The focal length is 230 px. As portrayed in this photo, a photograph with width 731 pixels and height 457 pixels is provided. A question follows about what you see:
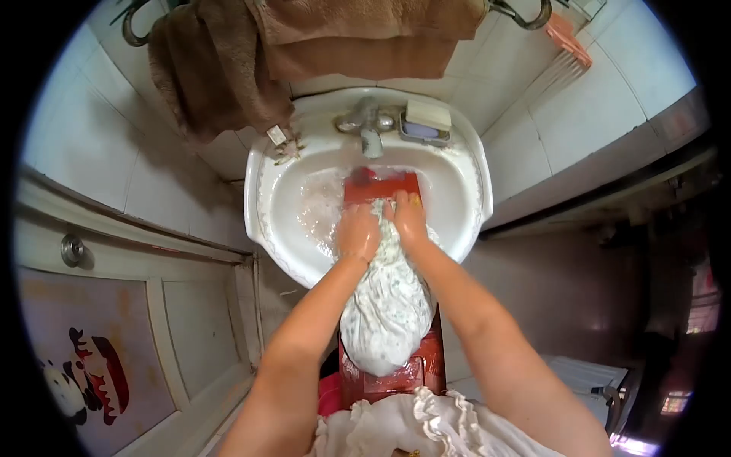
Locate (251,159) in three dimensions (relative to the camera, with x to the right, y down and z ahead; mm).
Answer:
(-260, -160, 436)

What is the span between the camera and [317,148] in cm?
51.0

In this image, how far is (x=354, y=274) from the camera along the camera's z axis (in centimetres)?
39.6

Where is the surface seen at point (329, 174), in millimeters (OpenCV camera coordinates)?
(-111, -153, 577)

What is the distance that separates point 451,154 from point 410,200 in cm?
19.2

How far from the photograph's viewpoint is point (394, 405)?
0.869ft

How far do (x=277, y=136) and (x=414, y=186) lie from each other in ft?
1.157

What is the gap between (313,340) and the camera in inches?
11.33

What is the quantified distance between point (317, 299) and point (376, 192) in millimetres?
320

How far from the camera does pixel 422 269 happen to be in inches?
15.69

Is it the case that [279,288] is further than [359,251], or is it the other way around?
[279,288]

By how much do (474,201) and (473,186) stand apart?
3.9cm

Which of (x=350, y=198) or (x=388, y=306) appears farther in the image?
(x=350, y=198)

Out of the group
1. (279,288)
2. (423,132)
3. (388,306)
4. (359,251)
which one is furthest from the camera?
(279,288)

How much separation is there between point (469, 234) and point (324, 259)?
338 millimetres

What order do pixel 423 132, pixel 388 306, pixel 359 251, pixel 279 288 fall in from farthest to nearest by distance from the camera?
pixel 279 288
pixel 423 132
pixel 359 251
pixel 388 306

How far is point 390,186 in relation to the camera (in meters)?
0.581

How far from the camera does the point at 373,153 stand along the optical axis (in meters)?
0.441

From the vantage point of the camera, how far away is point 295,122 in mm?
501

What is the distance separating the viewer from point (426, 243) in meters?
0.413

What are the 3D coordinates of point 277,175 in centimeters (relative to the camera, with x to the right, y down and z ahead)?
(-21.4, -13.3, 48.6)

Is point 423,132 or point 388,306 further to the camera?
point 423,132

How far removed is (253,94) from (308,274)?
0.358 m
